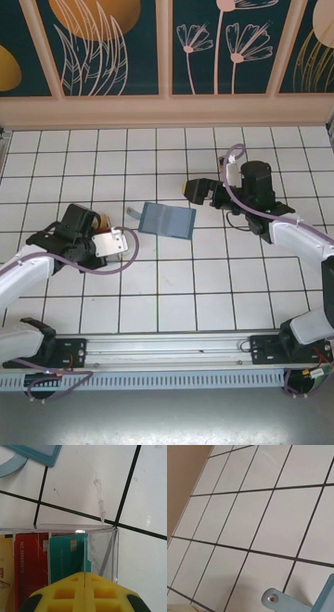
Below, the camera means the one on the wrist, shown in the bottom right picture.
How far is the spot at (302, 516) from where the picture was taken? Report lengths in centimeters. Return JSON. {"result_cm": 38.5}
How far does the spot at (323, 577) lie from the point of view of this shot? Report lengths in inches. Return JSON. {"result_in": 12.4}
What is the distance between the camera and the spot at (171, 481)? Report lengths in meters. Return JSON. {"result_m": 0.763}
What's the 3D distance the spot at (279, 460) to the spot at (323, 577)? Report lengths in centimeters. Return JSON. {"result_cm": 23.4}
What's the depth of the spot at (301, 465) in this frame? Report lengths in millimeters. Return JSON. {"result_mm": 437}
